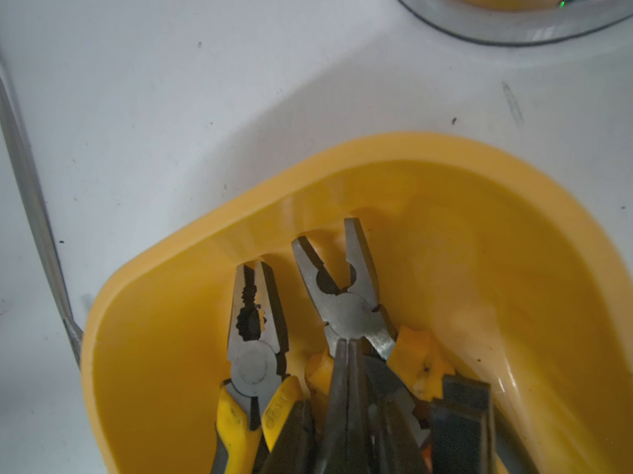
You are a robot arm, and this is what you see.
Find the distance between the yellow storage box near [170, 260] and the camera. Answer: Looks like 89 millimetres.
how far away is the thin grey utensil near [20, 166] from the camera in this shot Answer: Somewhere near 209 millimetres.
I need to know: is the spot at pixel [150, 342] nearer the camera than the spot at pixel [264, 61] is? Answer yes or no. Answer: yes
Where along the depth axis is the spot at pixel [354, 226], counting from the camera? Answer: Roughly 114 millimetres.
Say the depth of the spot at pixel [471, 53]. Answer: It's about 111 millimetres away.
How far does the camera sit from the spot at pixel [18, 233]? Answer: About 217 millimetres.
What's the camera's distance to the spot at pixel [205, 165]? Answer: It's 158 millimetres away.
